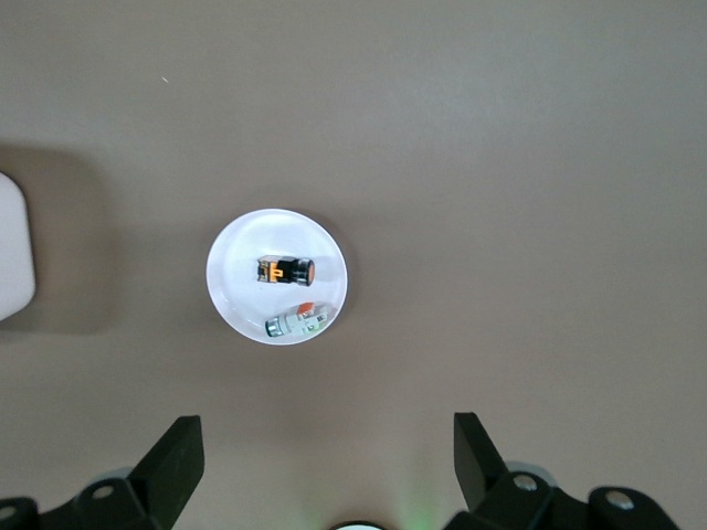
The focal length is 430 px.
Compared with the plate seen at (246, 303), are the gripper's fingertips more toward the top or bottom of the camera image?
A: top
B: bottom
B: bottom

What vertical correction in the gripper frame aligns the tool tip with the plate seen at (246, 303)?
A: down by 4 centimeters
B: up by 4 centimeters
A: down by 4 centimeters

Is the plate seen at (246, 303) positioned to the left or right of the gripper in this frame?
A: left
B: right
A: left

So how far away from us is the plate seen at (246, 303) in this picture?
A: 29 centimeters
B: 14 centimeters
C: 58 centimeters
C: 58 centimeters

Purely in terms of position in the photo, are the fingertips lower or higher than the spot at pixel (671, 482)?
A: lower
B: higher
B: higher

